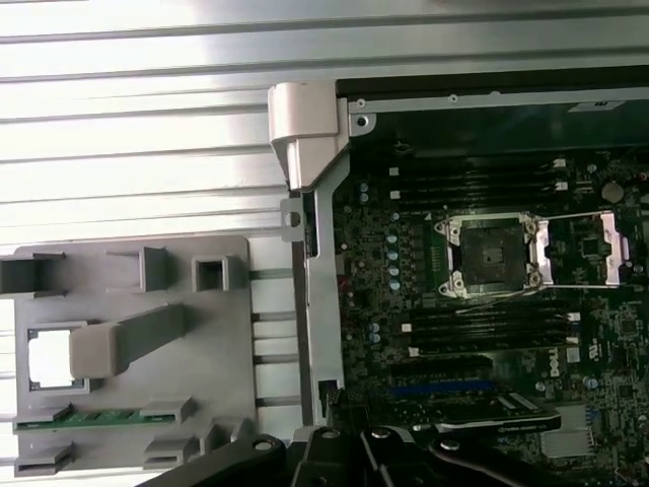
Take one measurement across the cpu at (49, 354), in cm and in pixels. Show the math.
Physical span ~ 5.2 cm
Edge pixels: (47, 329), (52, 387)
Span in the image = sqrt((52 - 47)**2 + (387 - 329)**2) = 58 px
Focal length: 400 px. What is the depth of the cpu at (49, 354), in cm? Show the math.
Depth = focal length * physical span / span in the image = 400 * 5.2 / 58 = 35.9 cm
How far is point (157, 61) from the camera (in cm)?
38.4
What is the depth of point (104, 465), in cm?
36.5
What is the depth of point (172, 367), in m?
0.369
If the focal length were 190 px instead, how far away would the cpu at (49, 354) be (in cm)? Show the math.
Depth = focal length * physical span / span in the image = 190 * 5.2 / 58 = 17.0 cm
